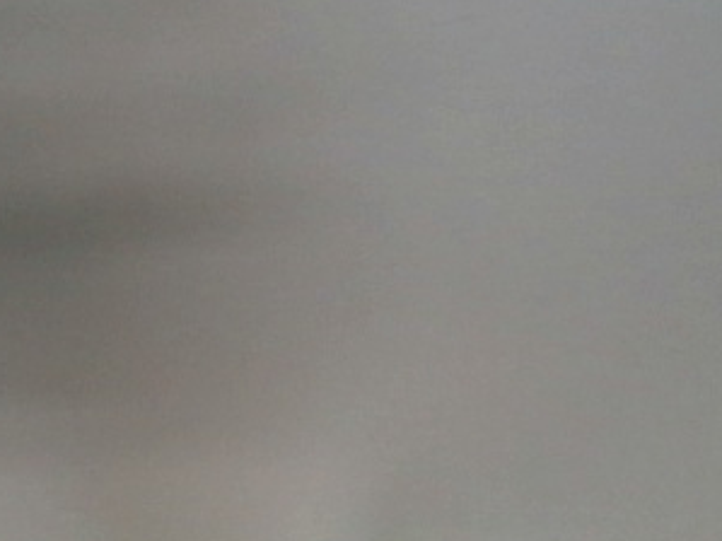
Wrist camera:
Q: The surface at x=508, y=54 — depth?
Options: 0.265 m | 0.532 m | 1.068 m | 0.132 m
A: 0.532 m
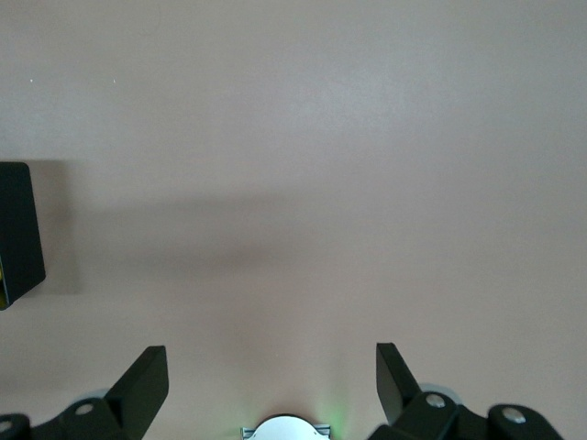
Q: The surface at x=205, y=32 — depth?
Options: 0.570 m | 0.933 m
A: 0.570 m
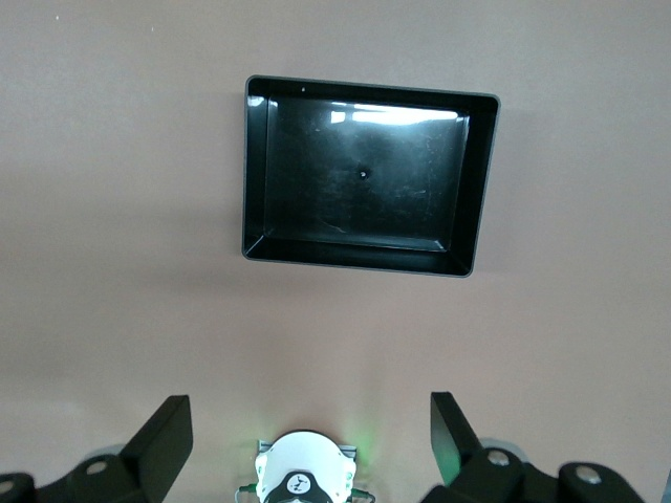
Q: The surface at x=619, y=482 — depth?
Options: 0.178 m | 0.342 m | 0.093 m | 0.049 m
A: 0.093 m
